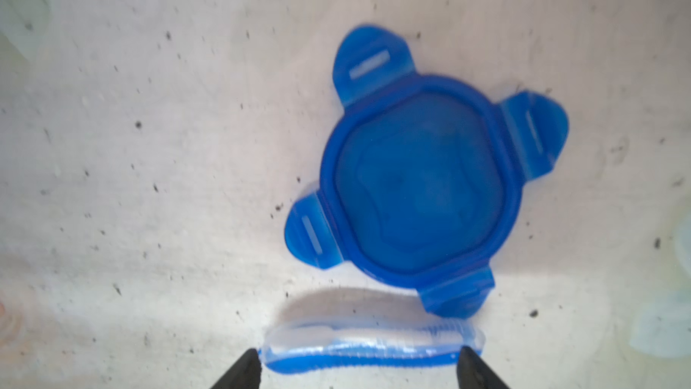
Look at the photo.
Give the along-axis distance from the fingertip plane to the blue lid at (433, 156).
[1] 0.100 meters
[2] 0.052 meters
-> [2] 0.052 meters
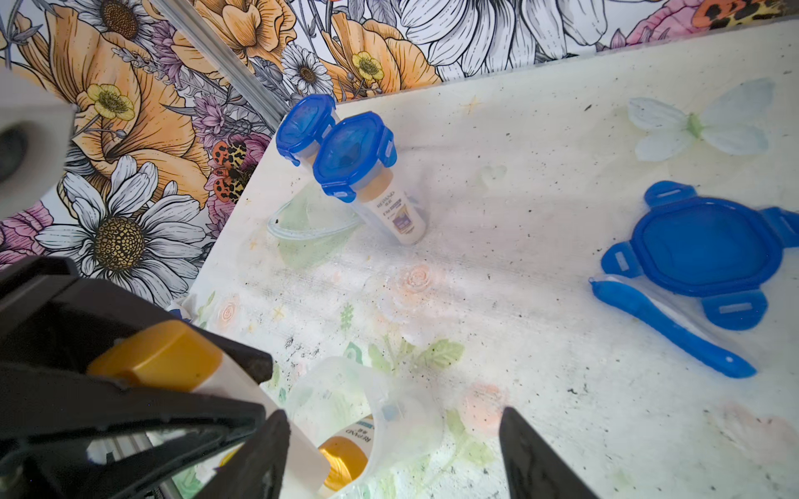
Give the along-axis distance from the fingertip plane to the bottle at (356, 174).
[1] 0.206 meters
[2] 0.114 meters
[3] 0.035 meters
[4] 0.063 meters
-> [1] 0.206 meters
